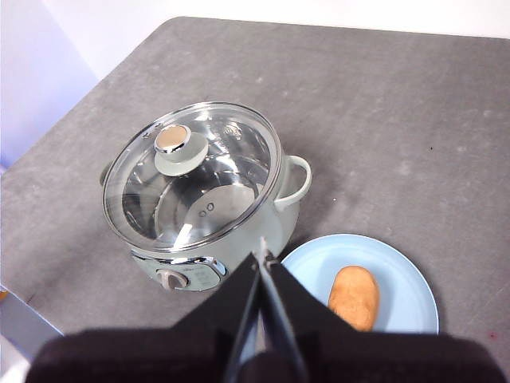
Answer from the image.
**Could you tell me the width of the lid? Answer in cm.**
Just about 24.0 cm.

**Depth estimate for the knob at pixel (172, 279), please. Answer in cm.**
Depth: 42.8 cm.

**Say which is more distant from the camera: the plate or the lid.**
The more distant is the lid.

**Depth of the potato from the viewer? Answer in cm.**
The potato sits about 39.9 cm away.

